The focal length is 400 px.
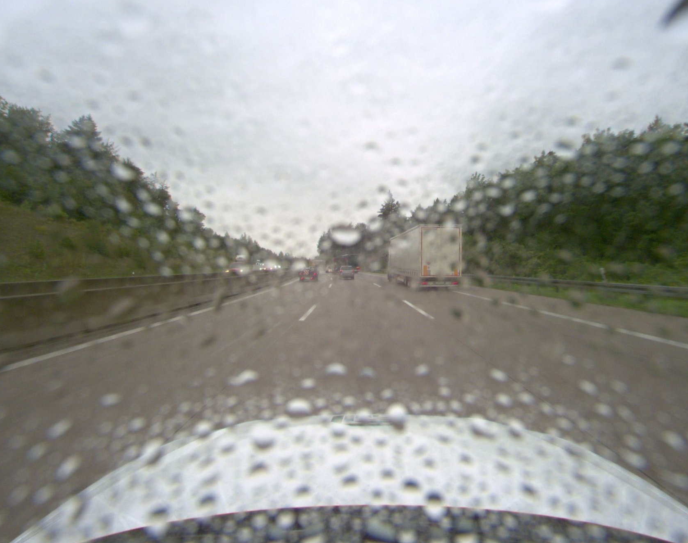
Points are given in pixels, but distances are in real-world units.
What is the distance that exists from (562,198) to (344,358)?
50033mm

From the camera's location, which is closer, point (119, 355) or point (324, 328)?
point (119, 355)

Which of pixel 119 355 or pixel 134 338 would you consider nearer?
pixel 119 355

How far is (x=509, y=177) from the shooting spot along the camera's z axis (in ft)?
193

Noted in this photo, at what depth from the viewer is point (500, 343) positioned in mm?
7547

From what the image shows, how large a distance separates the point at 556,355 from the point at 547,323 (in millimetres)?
3681

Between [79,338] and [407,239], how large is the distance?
17.0 meters

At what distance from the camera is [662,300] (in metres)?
14.3

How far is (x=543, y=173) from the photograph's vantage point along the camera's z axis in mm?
46951

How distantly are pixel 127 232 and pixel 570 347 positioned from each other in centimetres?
7604

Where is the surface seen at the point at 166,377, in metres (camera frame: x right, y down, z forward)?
(-2.51, 1.49, 5.81)

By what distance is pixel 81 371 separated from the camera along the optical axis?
631 cm

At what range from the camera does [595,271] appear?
78.1 feet

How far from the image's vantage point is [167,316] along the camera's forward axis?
13696mm

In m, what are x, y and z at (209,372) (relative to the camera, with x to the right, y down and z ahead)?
(-1.98, 1.47, 6.00)

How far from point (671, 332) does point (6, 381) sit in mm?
11956

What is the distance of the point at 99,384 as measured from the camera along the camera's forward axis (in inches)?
218

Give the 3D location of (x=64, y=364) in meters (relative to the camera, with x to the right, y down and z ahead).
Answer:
(-4.61, 1.52, 6.82)

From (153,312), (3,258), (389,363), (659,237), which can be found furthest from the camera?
(3,258)

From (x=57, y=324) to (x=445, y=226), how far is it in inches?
731

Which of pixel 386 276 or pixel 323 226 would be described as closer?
pixel 386 276

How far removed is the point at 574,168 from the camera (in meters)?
37.9

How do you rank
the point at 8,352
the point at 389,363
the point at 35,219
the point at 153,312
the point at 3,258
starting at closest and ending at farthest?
1. the point at 389,363
2. the point at 8,352
3. the point at 153,312
4. the point at 3,258
5. the point at 35,219
